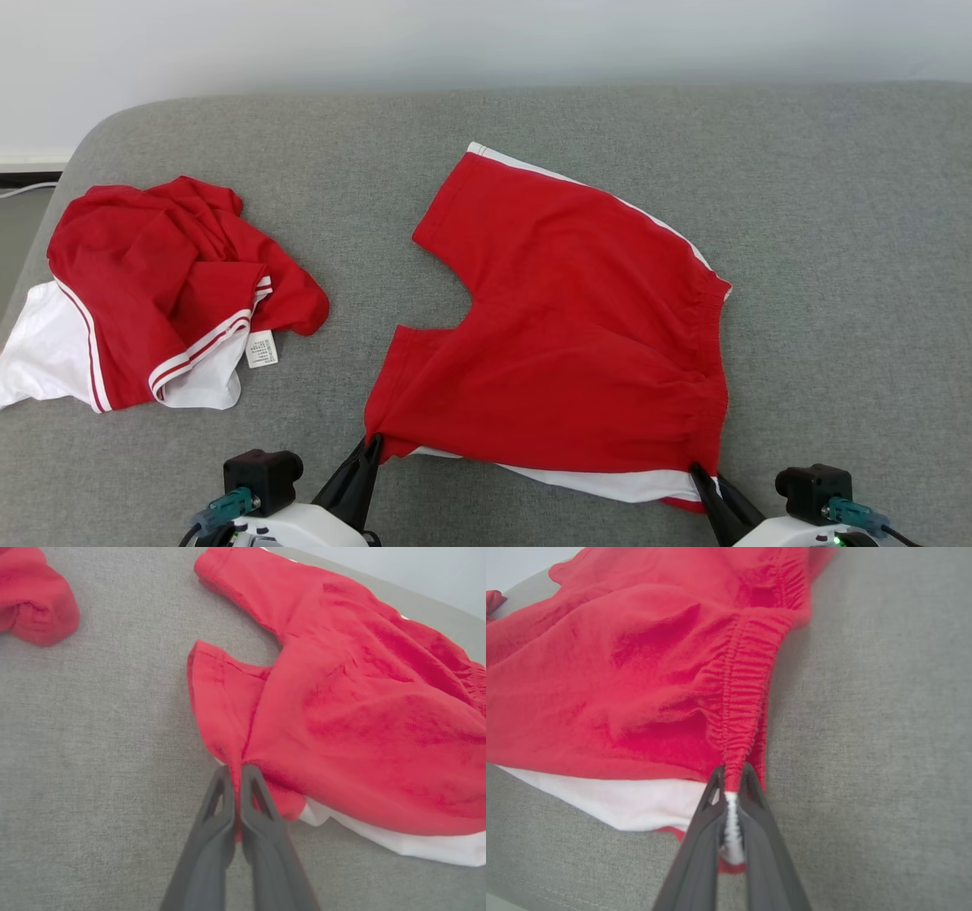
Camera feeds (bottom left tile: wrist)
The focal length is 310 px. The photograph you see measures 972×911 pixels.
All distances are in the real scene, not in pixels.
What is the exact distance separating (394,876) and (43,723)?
22.8 cm

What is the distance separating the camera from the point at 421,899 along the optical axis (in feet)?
0.634

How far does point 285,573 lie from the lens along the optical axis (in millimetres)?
300

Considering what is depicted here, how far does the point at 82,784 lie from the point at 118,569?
180 mm

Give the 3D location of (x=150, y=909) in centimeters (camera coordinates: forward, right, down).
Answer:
(13.6, -4.3, 8.5)

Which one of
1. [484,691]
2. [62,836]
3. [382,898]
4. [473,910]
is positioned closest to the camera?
[62,836]

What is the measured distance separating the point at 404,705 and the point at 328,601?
13.1 cm

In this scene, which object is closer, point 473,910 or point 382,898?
point 382,898

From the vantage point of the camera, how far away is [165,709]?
0.611ft

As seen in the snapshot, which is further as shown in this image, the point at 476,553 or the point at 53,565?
the point at 476,553

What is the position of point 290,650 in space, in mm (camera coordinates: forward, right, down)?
(218, 33, -54)

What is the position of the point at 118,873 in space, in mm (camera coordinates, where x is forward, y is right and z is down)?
(137, -58, 68)

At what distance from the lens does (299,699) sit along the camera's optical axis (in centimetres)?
19.4

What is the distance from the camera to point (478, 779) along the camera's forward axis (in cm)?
22.3

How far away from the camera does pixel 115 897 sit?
0.435 ft

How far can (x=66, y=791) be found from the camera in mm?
144

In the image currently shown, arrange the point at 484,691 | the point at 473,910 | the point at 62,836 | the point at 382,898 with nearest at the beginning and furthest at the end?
1. the point at 62,836
2. the point at 382,898
3. the point at 473,910
4. the point at 484,691

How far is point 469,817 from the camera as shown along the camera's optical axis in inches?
8.72

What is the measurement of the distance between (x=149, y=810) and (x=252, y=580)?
216 mm

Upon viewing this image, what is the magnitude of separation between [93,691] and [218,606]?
0.134 m

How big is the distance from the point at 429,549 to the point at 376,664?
24.03 inches

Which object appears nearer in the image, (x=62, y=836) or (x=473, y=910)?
(x=62, y=836)

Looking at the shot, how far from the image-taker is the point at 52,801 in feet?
0.460
